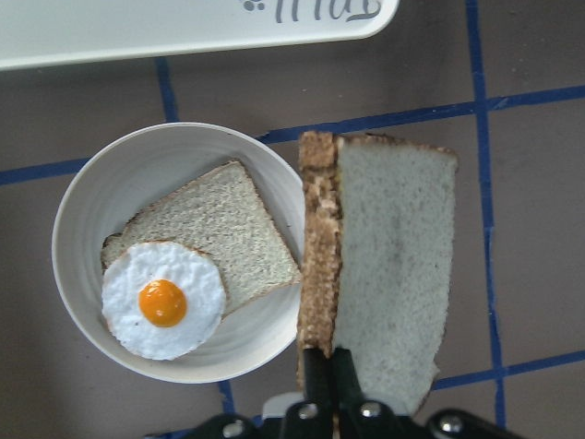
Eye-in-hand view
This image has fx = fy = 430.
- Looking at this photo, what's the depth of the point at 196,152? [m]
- The point at 196,152 appears at a camera distance of 0.318 m.
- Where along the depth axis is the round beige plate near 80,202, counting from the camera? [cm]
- The camera sees the round beige plate near 80,202 at a depth of 30.7 cm.
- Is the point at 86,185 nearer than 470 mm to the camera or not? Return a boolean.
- True
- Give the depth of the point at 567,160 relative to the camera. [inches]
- The distance from the camera to the point at 567,160 is 14.3 in.
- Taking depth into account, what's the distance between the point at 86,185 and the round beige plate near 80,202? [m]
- The actual distance between the point at 86,185 and the round beige plate near 80,202 is close to 0.013 m.
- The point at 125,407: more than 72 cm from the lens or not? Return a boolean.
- False
